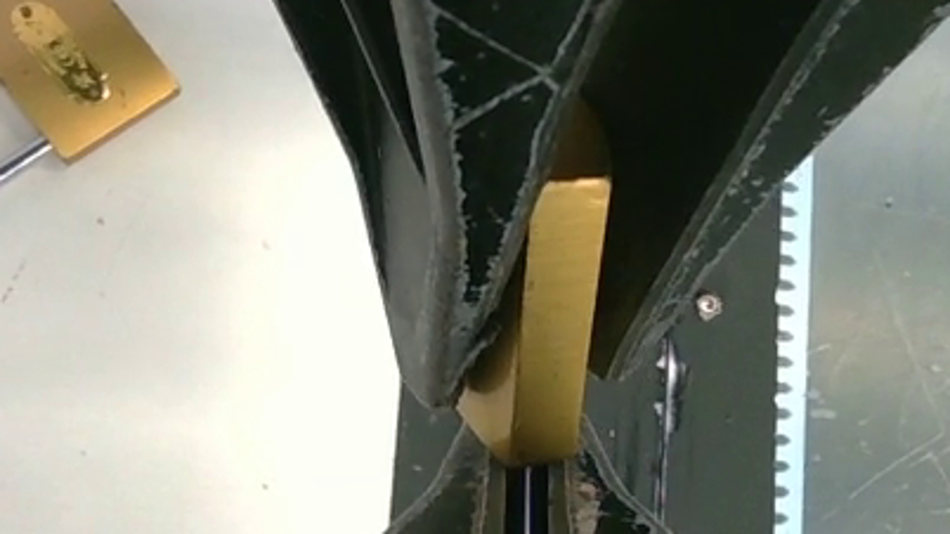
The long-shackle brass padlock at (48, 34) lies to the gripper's left.
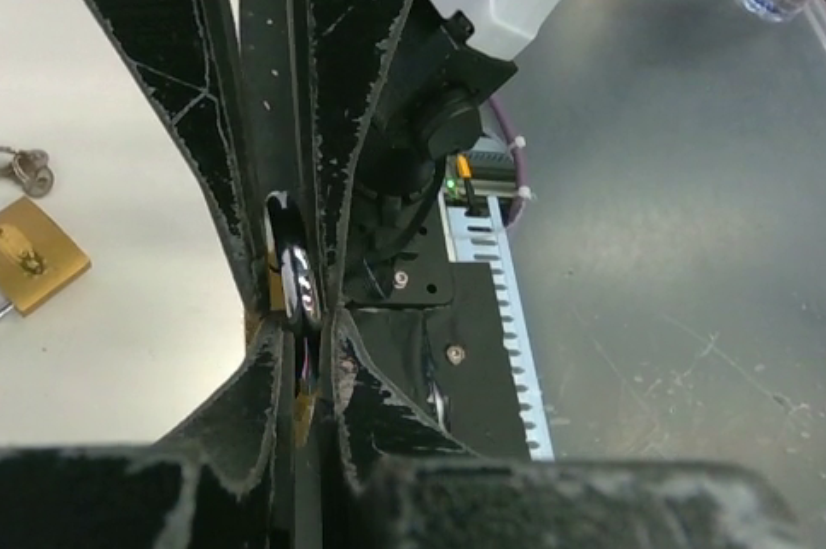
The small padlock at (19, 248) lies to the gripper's left.
